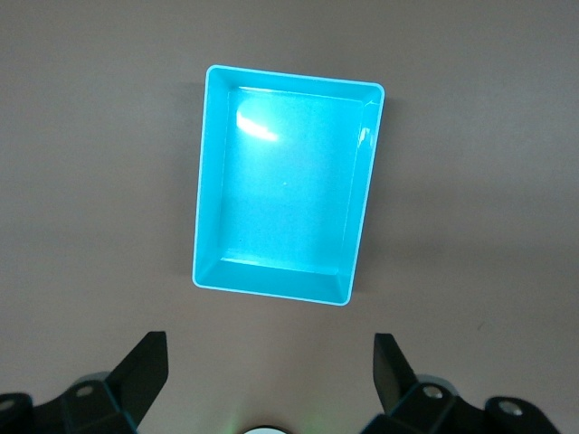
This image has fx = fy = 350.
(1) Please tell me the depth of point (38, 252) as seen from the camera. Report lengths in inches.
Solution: Roughly 25.1 inches.
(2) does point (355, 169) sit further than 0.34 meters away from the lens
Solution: Yes.
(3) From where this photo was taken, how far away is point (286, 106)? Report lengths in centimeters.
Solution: Roughly 56.9 centimeters.
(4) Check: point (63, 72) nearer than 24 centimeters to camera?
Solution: No.
